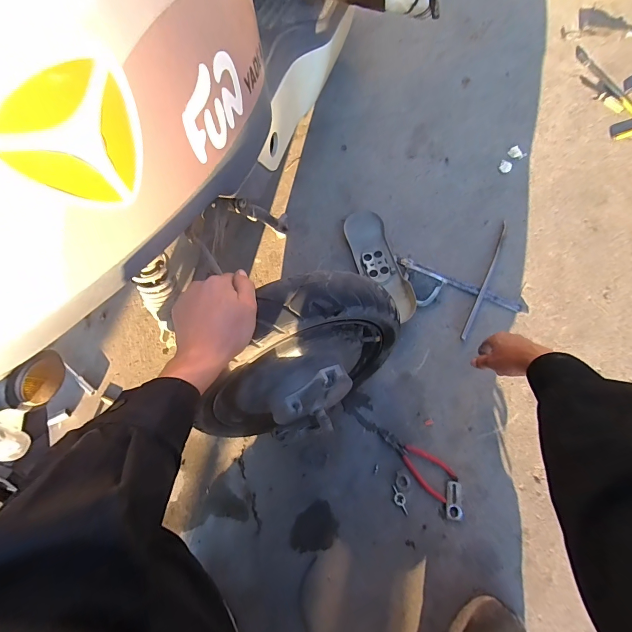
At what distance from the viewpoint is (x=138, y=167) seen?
27.8cm

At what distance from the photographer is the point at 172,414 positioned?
12.11 inches

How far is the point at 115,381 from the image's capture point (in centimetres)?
71.6

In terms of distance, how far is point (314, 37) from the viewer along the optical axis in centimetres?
55.4

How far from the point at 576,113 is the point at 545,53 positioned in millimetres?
213

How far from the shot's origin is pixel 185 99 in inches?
11.58

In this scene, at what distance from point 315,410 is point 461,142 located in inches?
30.46

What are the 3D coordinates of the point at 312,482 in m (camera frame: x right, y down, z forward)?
(-0.006, 0.298, 0.613)

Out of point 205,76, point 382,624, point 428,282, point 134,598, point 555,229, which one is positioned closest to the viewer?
point 134,598

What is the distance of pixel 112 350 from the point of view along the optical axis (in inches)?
29.18

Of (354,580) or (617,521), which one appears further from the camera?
(354,580)

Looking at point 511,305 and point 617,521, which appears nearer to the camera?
point 617,521

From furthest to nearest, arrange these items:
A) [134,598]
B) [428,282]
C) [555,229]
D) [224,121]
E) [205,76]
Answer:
1. [555,229]
2. [428,282]
3. [224,121]
4. [205,76]
5. [134,598]

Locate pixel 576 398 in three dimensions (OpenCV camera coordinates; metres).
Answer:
(0.253, 0.080, 0.331)

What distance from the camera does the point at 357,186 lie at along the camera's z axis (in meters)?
0.84

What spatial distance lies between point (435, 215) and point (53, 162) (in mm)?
754

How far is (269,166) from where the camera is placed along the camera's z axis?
57.9cm

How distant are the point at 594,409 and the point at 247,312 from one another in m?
0.34

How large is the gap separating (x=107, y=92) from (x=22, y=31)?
4.8cm

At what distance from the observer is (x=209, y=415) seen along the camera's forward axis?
1.531ft

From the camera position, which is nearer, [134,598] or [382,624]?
[134,598]

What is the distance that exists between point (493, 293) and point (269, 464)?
1.879 ft

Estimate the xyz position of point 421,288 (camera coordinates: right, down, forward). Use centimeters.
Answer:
(21.9, -5.7, 71.0)
